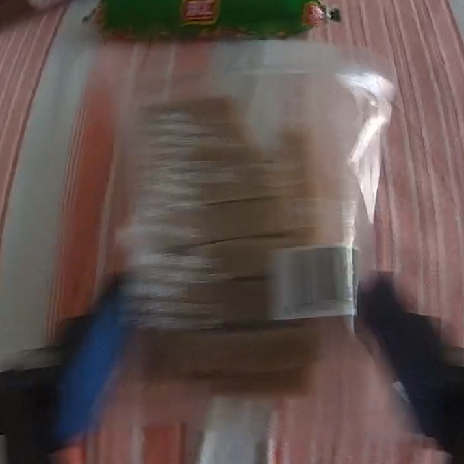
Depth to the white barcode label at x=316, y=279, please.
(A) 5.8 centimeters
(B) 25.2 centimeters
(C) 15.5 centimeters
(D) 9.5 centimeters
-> D
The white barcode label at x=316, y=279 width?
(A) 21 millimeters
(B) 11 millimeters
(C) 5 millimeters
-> A
